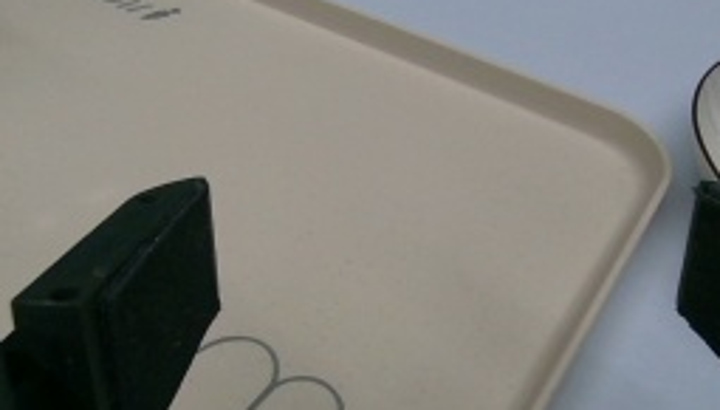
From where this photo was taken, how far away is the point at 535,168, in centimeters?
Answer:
24.4 centimeters
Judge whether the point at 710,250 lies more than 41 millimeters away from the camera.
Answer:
yes
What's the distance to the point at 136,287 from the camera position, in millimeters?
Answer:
77 millimeters
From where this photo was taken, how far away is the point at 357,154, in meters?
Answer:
0.249 meters
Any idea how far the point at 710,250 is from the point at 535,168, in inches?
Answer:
6.1 inches
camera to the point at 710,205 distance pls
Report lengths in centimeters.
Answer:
9.2 centimeters
